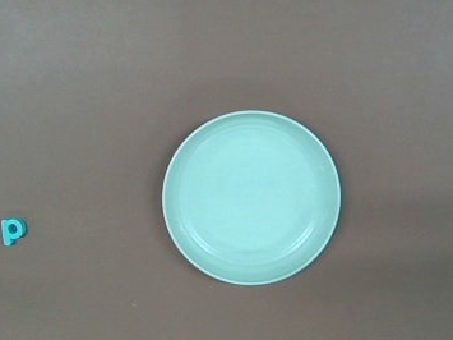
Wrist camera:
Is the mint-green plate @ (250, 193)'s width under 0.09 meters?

No.

